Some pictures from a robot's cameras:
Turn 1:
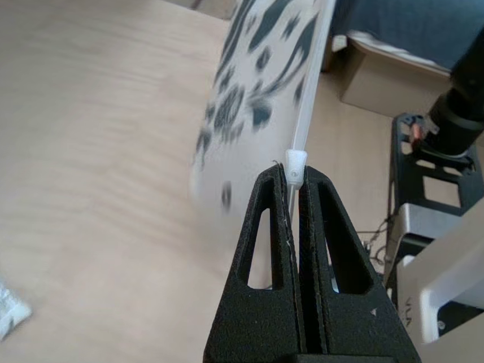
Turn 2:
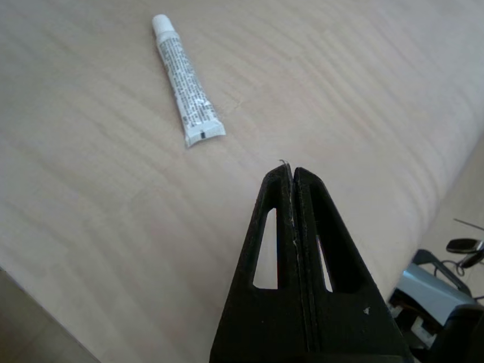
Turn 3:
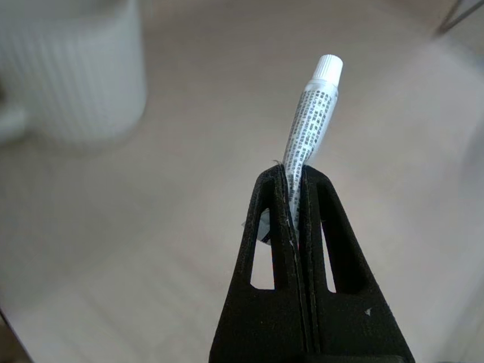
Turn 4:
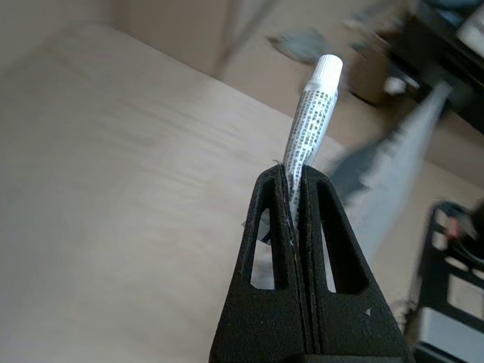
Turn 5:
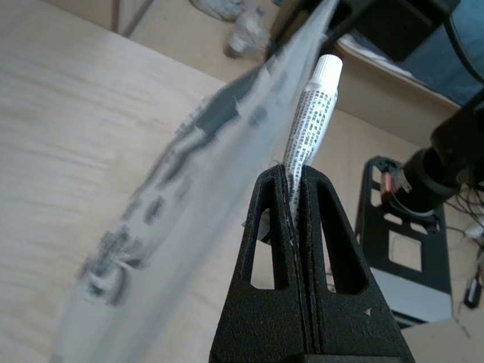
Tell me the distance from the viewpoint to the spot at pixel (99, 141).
roughly 11.6 inches
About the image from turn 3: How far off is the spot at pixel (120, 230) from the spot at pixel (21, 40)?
roughly 4.8 inches
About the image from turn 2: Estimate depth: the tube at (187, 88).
roughly 7.2 inches
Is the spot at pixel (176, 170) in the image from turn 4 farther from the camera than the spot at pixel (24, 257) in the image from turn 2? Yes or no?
yes
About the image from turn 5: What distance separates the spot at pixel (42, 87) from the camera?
roughly 12.0 inches
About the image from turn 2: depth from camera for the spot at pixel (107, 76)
roughly 7.4 inches
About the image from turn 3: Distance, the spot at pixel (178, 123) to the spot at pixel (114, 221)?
roughly 3.9 inches
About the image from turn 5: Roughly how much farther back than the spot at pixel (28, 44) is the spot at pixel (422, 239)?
roughly 9.1 inches
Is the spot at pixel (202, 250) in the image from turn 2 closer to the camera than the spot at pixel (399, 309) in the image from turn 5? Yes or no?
yes
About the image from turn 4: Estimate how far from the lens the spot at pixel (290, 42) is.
roughly 65.4 inches
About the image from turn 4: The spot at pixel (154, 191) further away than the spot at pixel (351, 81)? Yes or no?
no
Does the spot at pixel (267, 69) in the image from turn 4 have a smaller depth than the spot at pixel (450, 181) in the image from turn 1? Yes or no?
no
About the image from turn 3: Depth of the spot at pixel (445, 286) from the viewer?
roughly 9.8 inches
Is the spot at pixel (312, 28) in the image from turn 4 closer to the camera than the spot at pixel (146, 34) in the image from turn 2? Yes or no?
no
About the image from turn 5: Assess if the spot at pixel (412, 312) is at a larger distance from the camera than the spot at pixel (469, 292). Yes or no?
no
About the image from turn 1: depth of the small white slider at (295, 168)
roughly 4.7 inches
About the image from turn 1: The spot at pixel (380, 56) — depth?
roughly 52.6 inches
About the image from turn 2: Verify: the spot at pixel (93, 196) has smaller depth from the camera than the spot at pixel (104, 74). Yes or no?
yes
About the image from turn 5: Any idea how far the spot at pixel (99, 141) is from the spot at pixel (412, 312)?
roughly 17.0 inches
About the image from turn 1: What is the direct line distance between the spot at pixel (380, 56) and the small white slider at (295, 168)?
roughly 54.8 inches
